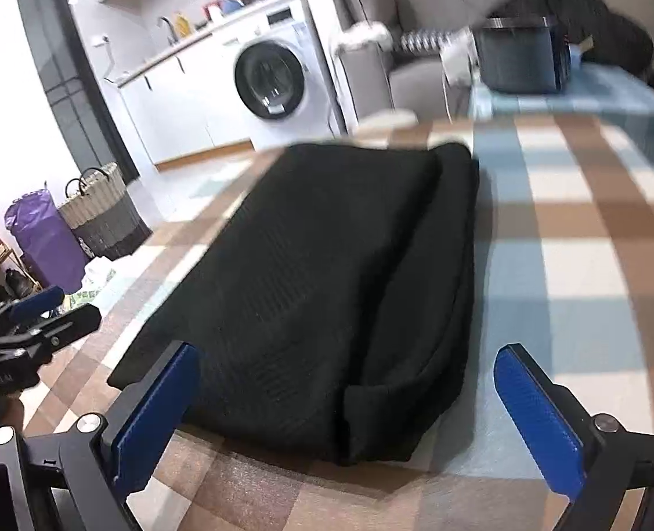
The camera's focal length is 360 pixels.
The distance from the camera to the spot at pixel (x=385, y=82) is 147 cm.
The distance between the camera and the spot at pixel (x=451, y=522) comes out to 14 cm.
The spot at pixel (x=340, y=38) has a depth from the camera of 144 cm.
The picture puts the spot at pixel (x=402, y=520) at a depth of 15 cm.
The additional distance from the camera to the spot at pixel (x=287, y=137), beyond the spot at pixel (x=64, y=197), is 52 cm.
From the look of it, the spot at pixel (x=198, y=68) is 210 cm from the camera.
